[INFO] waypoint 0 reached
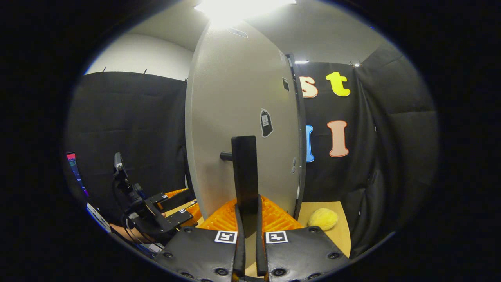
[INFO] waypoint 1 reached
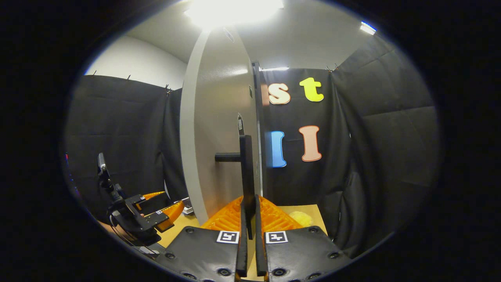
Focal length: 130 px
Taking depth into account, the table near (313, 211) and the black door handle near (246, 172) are 82.7 cm apart.
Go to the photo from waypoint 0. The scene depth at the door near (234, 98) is 14.5 cm.
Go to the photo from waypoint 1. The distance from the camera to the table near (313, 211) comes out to 64.7 cm.
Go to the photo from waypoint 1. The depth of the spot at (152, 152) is 100.1 cm.
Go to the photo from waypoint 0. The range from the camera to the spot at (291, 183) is 32.7 cm.
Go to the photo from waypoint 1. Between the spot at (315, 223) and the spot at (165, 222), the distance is 71.5 cm.
